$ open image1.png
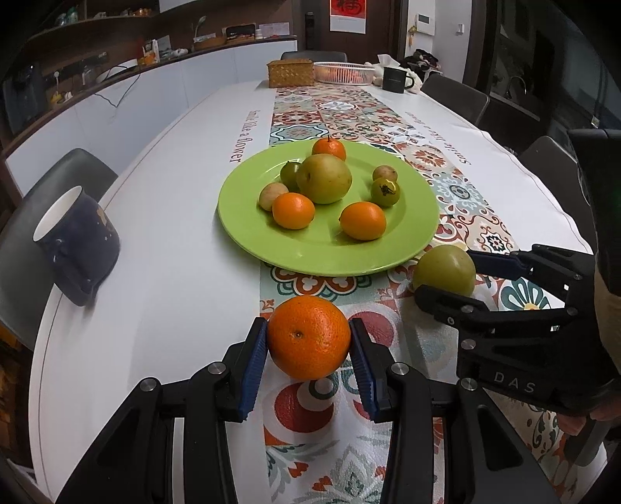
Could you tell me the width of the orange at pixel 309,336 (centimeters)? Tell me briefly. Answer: The orange at pixel 309,336: about 4.0 cm.
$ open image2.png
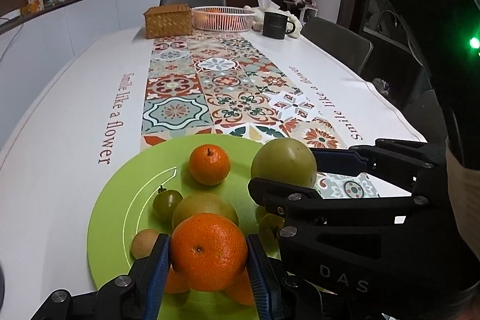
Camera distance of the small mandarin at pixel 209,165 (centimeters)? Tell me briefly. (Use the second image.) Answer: Close to 20.3 cm.
